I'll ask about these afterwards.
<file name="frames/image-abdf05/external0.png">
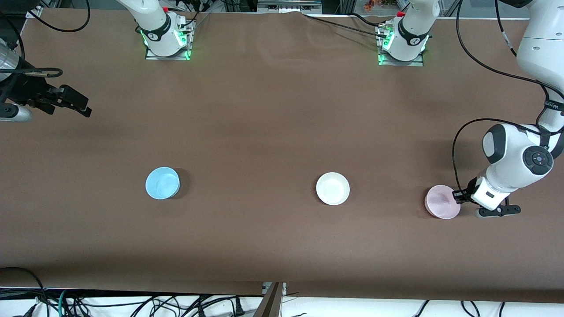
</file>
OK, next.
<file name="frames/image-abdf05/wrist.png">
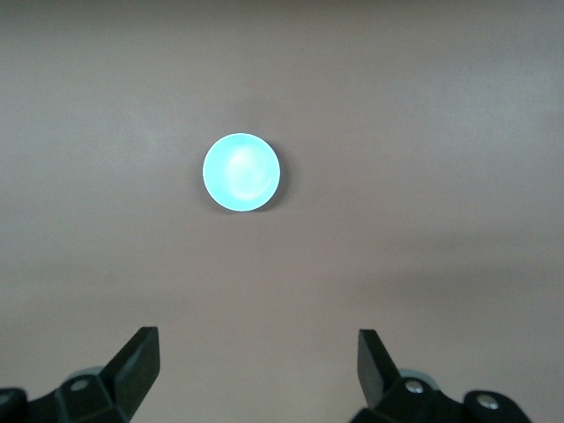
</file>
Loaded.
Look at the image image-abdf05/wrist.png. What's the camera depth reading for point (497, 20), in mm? 524
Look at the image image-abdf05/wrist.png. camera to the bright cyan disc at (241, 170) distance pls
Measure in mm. 566
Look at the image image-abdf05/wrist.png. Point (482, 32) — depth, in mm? 527
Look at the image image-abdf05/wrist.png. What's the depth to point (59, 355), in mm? 626
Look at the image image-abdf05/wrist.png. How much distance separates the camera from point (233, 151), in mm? 557
